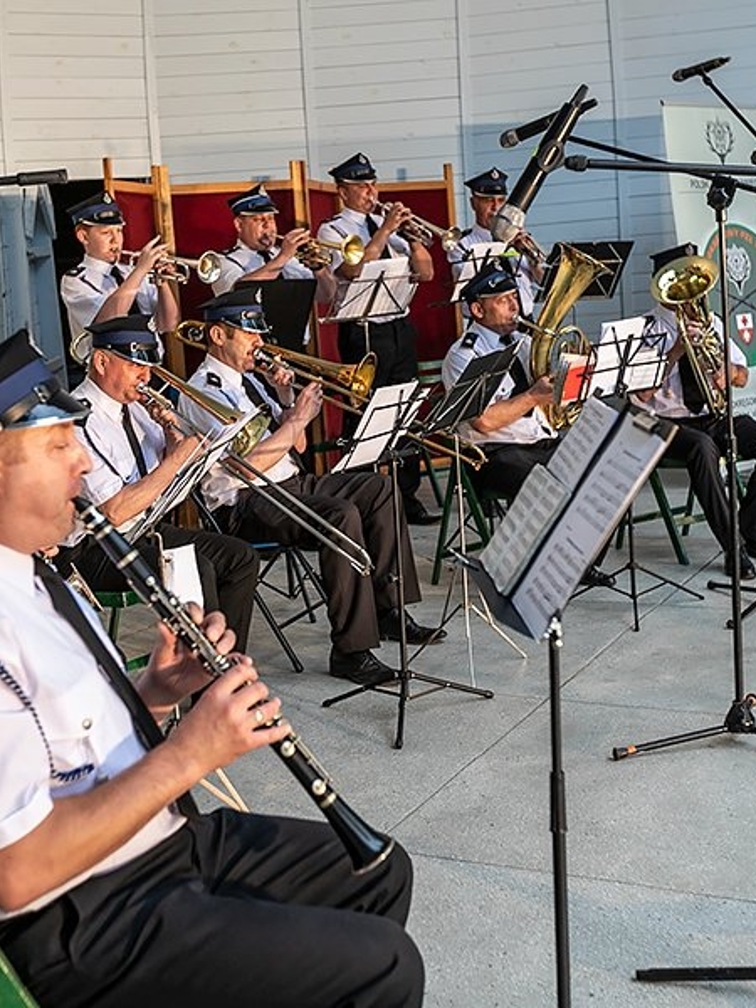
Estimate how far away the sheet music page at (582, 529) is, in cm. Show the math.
Edge pixels: (645, 412), (518, 615)
Physical size across the view ≈ 43.8 cm
Size in the image = √((645 - 518)² + (615 - 412)²) = 239 px
Focal length ≈ 1410 px
Distance from the camera = focal length × physical size / size in the image = 1410 × 43.8 / 239 = 258.4 cm
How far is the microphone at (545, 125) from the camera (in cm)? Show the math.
Edge pixels: (498, 143), (588, 90)
Physical size across the view ≈ 28.6 cm
Size in the image = √((588 - 498)² + (143 - 90)²) = 104 px
Distance from the camera = focal length × physical size / size in the image = 1410 × 28.6 / 104 = 387.8 cm
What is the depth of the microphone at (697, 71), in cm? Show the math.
Edge pixels: (672, 79), (731, 60)
Physical size across the view ≈ 29.6 cm
Size in the image = √((731 - 672)² + (79 - 60)²) = 62 px
Distance from the camera = focal length × physical size / size in the image = 1410 × 29.6 / 62 = 673.2 cm
